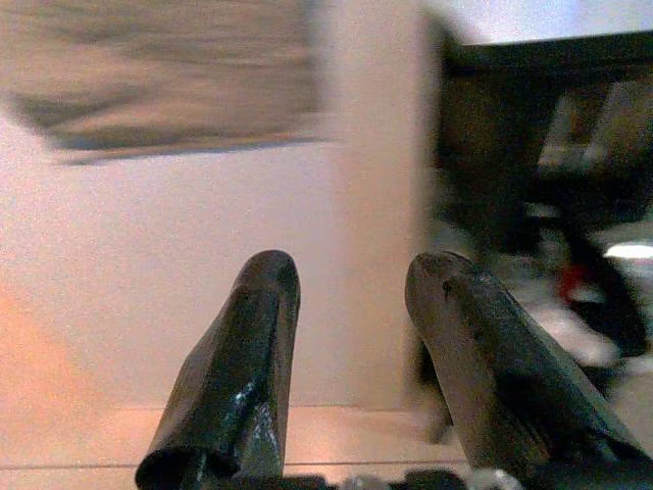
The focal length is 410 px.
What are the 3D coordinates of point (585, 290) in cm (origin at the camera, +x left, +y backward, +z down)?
(-52.3, -83.2, 10.4)

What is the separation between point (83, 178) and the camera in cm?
52.1

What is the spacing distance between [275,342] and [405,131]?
43.0 centimetres

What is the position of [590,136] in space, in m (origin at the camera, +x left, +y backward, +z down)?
(-0.530, -0.827, -0.206)

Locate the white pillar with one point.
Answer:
(371, 205)

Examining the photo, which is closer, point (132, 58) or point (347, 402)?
point (132, 58)

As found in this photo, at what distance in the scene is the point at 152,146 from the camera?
0.488 m

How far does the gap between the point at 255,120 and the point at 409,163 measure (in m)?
0.185

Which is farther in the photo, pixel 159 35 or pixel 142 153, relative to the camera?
pixel 142 153

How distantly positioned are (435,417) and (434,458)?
78 mm

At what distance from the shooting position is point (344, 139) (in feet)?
1.549

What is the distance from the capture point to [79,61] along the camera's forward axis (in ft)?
1.352

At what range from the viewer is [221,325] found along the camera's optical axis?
69 millimetres

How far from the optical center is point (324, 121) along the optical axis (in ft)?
1.511

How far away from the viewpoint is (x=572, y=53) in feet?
0.995

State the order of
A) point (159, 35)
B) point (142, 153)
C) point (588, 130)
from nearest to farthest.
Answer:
point (159, 35), point (142, 153), point (588, 130)

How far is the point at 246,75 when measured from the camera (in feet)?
1.387

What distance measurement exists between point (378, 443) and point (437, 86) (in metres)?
0.675
